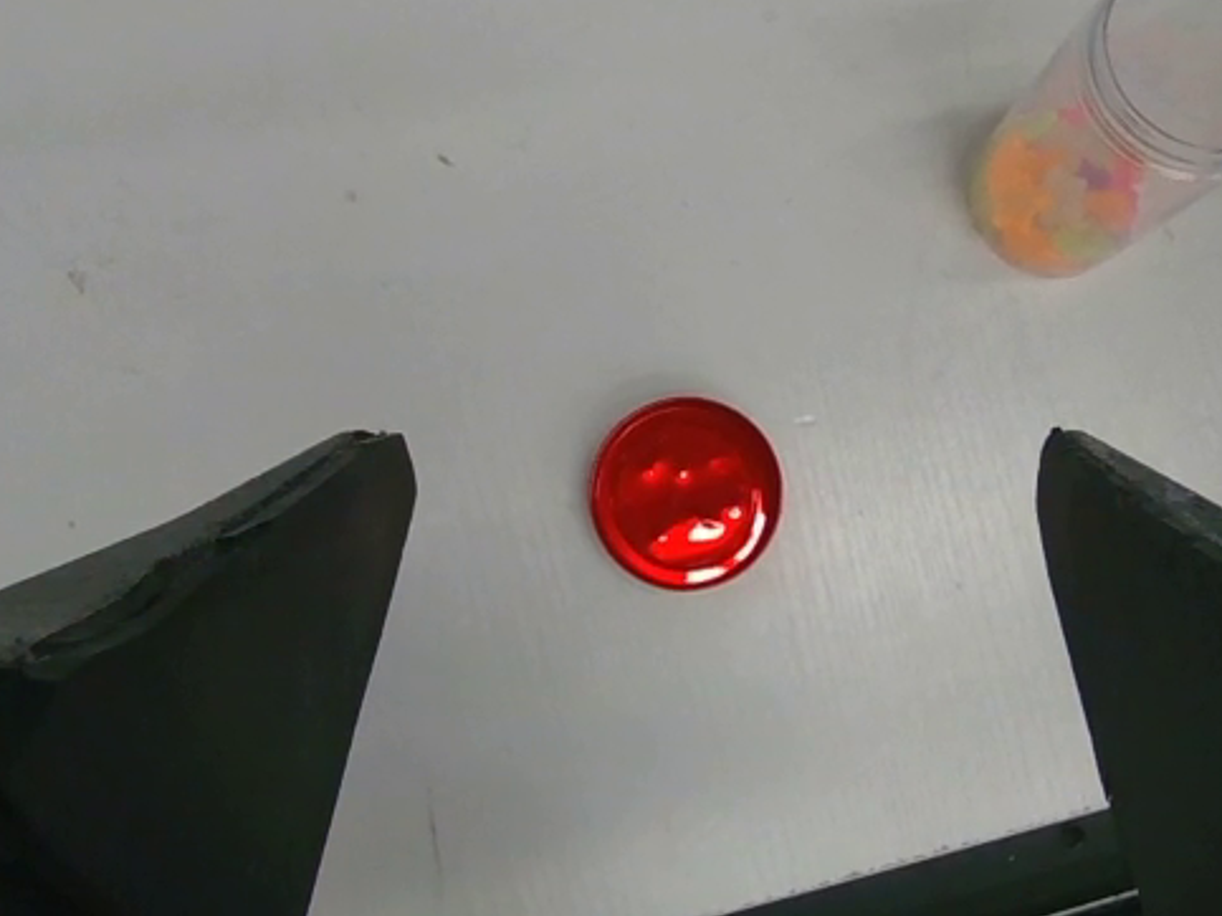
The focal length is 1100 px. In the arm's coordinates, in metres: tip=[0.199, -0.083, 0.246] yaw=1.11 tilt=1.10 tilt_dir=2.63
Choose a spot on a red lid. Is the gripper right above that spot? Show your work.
Red lid: pixel (686, 469)
Where the gripper would land: (661, 517)
Gap right in the picture: about 0.009 m
Gap up in the picture: about 0.017 m
Picture right, in the arm's axes = (cos(yaw), sin(yaw)) = (cos(1.11), sin(1.11)) = (0.445, 0.896)
Picture up, in the arm's axes = (-sin(yaw), cos(yaw)) = (-0.896, 0.445)
Move = gap right * picture right + gap up * picture up = 0.009 * (0.445, 0.896) + 0.017 * (-0.896, 0.445) = (-0.011, 0.016) m
Goal = tip + move = (0.199, -0.083) + (-0.011, 0.016) = (0.188, -0.067) m
Length of the move = sqrt((-0.011)^2 + 0.016^2) = 0.019 m
Lined up (within 0.02 m)? 0.019 < 0.02, so yes
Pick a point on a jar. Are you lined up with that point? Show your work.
Jar: pixel (1172, 89)
Where the gripper would land: (661, 517)
Gap right in the picture: about 0.138 m
Gap up in the picture: about 0.114 m
Picture right, in the arm's axes = (cos(yaw), sin(yaw)) = (cos(1.11), sin(1.11)) = (0.445, 0.896)
Picture up, in the arm's axes = (-sin(yaw), cos(yaw)) = (-0.896, 0.445)
Move = gap right * picture right + gap up * picture up = 0.138 * (0.445, 0.896) + 0.114 * (-0.896, 0.445) = (-0.041, 0.174) m
Goal = tip + move = (0.199, -0.083) + (-0.041, 0.174) = (0.158, 0.091) m
Length of the move = sqrt((-0.041)^2 + 0.174^2) = 0.179 m
Lined up (within 0.02 m)? 0.179 >= 0.02, so no
